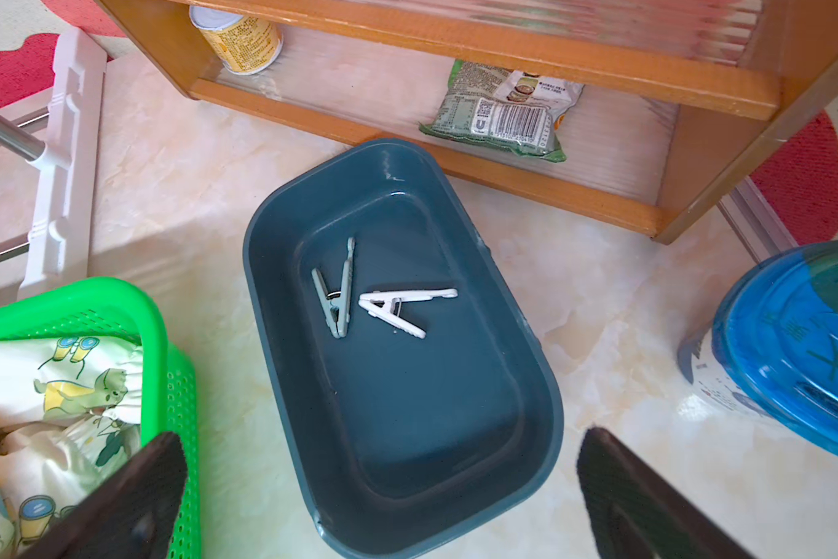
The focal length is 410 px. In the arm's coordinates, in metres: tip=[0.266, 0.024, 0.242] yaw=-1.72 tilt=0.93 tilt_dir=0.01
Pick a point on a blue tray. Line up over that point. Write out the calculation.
Blue tray: pixel (420, 426)
Where the gripper would land: (446, 440)
Error right in the image: about -0.018 m
Error up in the image: about 0.008 m
Image right, in the arm's axes = (cos(yaw), sin(yaw)) = (cos(-1.72), sin(-1.72)) = (-0.149, -0.989)
Image up, in the arm's axes = (-sin(yaw), cos(yaw)) = (0.989, -0.149)
Move = error right * image right + error up * image up = -0.018 * (-0.149, -0.989) + 0.008 * (0.989, -0.149) = (0.011, 0.017) m
New position = tip + move = (0.266, 0.024) + (0.011, 0.017) = (0.277, 0.041) m
Length of the move = sqrt(0.011^2 + 0.017^2) = 0.02025 m
Lined up before moving (within 0.02 m)? 0.02025 >= 0.02, so no
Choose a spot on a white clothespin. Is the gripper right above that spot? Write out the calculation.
White clothespin: pixel (379, 303)
Where the gripper would land: (446, 440)
Error right in the image: about -0.048 m
Error up in the image: about 0.095 m
Image right, in the arm's axes = (cos(yaw), sin(yaw)) = (cos(-1.72), sin(-1.72)) = (-0.149, -0.989)
Image up, in the arm's axes = (-sin(yaw), cos(yaw)) = (0.989, -0.149)
Move = error right * image right + error up * image up = -0.048 * (-0.149, -0.989) + 0.095 * (0.989, -0.149) = (0.101, 0.033) m
New position = tip + move = (0.266, 0.024) + (0.101, 0.033) = (0.367, 0.057) m
Length of the move = sqrt(0.101^2 + 0.033^2) = 0.106 m
Lined up (within 0.02 m)? 0.106 >= 0.02, so no
